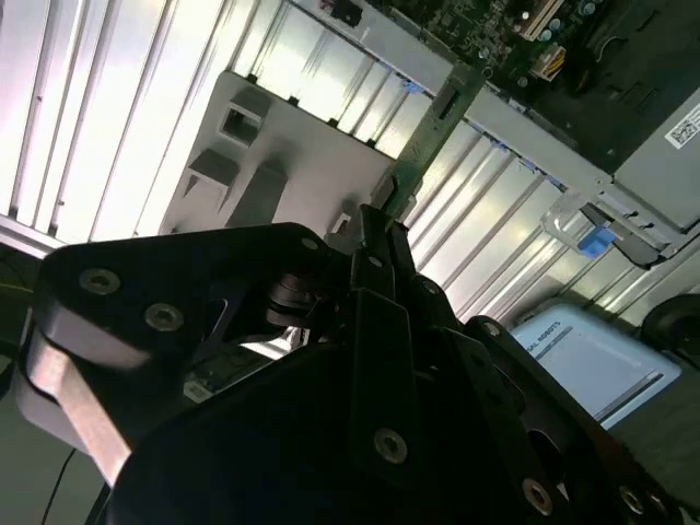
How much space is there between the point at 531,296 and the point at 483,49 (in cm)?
28.0

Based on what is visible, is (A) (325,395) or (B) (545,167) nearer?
(A) (325,395)

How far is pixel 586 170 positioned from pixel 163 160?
359 mm

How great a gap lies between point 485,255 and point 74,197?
0.431 m

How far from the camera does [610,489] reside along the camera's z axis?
80mm

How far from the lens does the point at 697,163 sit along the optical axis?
0.238 m

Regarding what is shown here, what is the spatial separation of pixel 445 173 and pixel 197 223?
25.4cm

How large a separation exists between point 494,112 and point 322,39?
0.647 ft

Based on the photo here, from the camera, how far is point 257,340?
0.353 ft

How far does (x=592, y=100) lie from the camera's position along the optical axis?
0.290m

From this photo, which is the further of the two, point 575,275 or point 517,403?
point 575,275

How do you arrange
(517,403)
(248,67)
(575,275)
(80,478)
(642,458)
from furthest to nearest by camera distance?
1. (642,458)
2. (80,478)
3. (575,275)
4. (248,67)
5. (517,403)

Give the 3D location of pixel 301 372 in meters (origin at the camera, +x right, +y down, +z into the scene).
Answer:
(-0.008, 0.020, 0.077)

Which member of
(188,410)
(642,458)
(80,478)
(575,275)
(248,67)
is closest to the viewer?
(188,410)

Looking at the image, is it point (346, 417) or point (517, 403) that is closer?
point (346, 417)

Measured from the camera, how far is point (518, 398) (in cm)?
10.5

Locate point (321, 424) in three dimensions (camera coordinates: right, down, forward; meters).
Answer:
(-0.004, 0.026, 0.069)

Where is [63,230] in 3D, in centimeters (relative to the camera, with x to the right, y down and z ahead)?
(-30.3, -3.2, 45.6)

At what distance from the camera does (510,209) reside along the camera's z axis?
0.439m

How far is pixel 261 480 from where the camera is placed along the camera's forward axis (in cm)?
5.8

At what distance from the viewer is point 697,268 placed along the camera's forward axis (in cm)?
47.2

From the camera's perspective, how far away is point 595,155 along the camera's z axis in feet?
0.857
